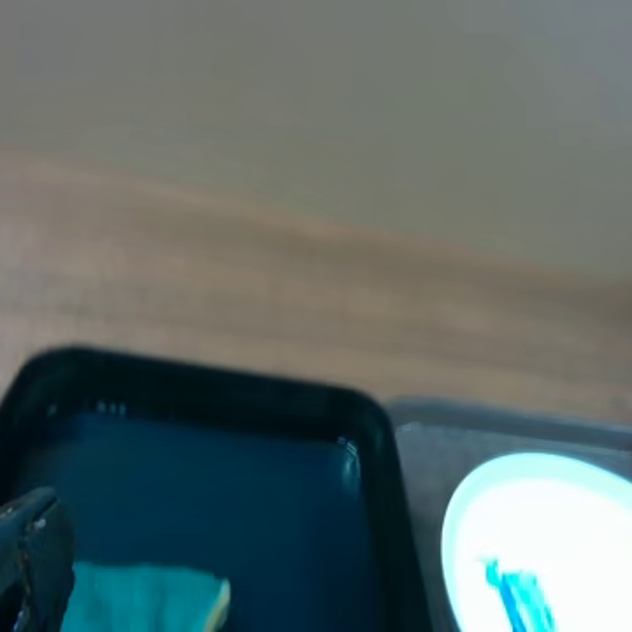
**Project the fingertip-to-smeared plate at (543, 509) vector onto the approach axis: how long is it in cm? Number only.**
18.5

**Need the left-right offset of the smeared plate at (543, 509) wrt the fingertips. (Unit: cm) Number only. Positive means right.**
+11.3

